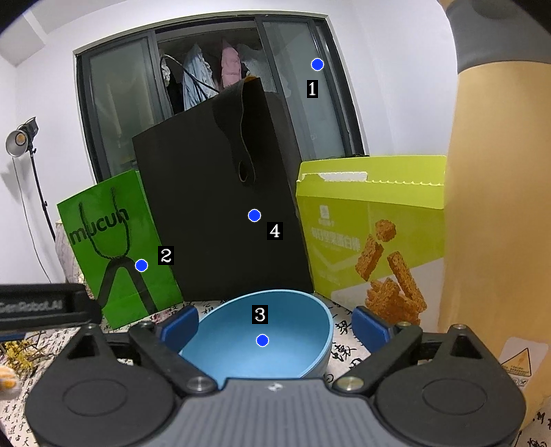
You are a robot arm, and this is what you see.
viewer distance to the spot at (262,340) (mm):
303
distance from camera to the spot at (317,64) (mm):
2075
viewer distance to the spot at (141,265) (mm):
443
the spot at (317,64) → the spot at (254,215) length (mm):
2509
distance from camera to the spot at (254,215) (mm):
381
